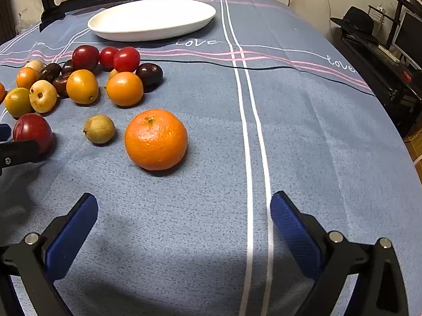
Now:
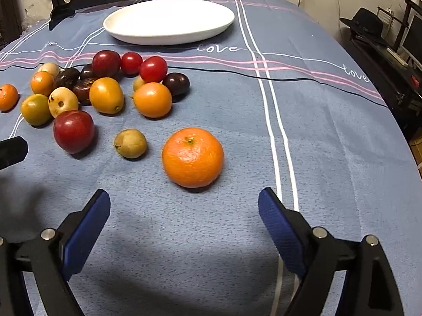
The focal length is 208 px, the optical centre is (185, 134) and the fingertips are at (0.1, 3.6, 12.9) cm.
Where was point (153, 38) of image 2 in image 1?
[132, 34]
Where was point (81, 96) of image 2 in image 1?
[60, 89]
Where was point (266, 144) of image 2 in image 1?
[237, 129]
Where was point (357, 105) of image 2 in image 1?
[340, 92]
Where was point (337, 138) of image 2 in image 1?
[317, 123]
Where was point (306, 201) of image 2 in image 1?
[279, 186]
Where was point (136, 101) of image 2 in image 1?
[108, 90]
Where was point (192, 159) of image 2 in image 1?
[150, 138]
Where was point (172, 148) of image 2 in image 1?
[132, 128]
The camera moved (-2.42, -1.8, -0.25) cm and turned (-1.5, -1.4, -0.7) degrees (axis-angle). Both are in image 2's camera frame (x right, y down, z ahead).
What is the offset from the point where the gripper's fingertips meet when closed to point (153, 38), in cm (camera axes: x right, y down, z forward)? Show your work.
Match in image 1: (132, 34)
Lens distortion: too large to triangulate
Depth by eye: about 28.0 cm
Right of the camera: about -4.7 cm
Down from the camera: about -14.2 cm
Offset = (right, down, depth) - fingertips = (-4.7, -14.2, 28.0) - (0.1, 3.6, 12.9) = (-4.8, -17.8, 15.1) cm
Between the fingers? no
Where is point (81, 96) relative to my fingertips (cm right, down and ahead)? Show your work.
Match in image 1: (60, 89)
Lens distortion: too large to triangulate
Depth by eye: about 22.0 cm
Right of the camera: about -12.2 cm
Down from the camera: about -4.5 cm
Offset = (right, down, depth) - fingertips = (-12.2, -4.5, 22.0) - (0.1, 3.6, 12.9) = (-12.3, -8.1, 9.1) cm
Between the fingers? no
